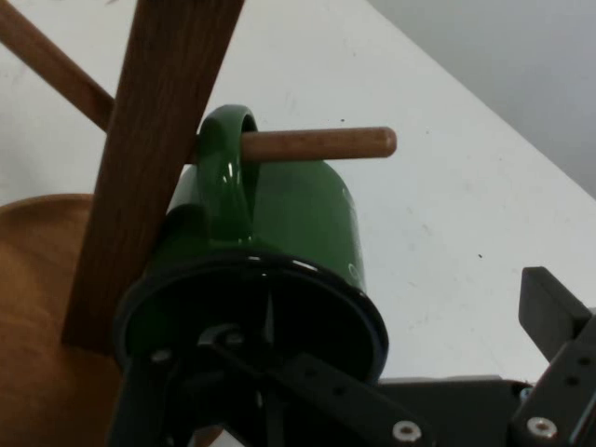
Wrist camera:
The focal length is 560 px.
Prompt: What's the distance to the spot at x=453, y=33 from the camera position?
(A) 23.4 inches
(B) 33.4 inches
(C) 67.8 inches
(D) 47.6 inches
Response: B

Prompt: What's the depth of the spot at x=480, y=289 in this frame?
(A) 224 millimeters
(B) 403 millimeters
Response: B

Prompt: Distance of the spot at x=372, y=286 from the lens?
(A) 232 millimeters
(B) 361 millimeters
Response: B

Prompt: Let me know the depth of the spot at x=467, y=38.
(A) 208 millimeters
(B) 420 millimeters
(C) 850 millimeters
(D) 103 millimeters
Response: C

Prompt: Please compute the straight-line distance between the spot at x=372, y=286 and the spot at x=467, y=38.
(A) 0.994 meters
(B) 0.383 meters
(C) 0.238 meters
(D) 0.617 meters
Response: D

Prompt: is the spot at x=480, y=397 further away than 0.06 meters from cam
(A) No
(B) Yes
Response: B

